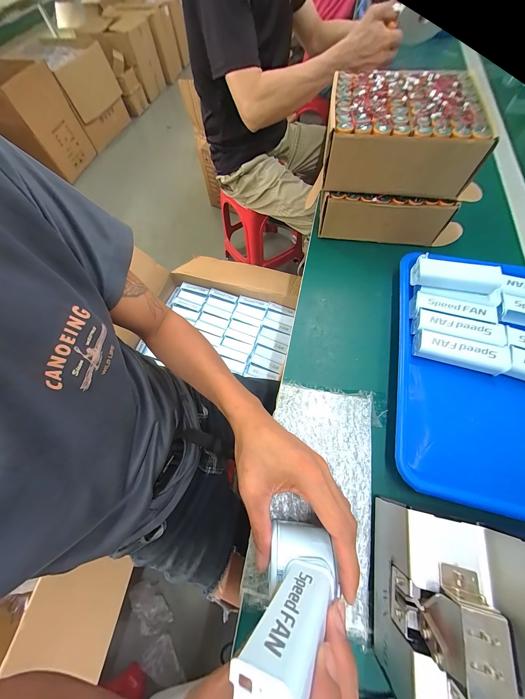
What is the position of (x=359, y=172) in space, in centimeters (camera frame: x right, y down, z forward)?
(13.4, -24.6, 33.1)

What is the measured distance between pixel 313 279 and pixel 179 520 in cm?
49.3

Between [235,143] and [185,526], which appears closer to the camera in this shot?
[185,526]

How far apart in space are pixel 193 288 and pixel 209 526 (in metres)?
0.704

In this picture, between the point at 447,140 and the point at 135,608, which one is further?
the point at 135,608

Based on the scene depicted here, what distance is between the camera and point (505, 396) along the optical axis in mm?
299

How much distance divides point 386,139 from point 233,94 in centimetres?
52.1

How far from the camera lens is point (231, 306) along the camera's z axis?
815 millimetres

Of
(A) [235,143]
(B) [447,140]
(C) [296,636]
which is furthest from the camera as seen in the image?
(A) [235,143]

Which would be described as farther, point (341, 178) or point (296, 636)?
point (341, 178)

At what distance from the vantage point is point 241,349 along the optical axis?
749mm

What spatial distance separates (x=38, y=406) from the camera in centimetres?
20.3

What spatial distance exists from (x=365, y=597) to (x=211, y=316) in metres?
0.724

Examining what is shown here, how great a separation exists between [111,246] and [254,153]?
72.8 cm

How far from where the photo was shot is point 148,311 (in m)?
0.332

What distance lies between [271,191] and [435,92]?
0.586 m

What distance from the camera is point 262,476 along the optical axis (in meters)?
0.221

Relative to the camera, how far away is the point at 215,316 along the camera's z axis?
800 millimetres

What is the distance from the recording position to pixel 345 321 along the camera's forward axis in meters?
0.359

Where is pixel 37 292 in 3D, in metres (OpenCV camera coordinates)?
(-0.184, -0.047, 0.196)

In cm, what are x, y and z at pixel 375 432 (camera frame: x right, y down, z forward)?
(13.8, 10.1, 29.1)

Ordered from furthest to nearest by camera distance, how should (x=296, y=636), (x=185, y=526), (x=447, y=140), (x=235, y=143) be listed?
(x=235, y=143) > (x=185, y=526) > (x=447, y=140) > (x=296, y=636)

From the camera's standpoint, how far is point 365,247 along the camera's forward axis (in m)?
0.414
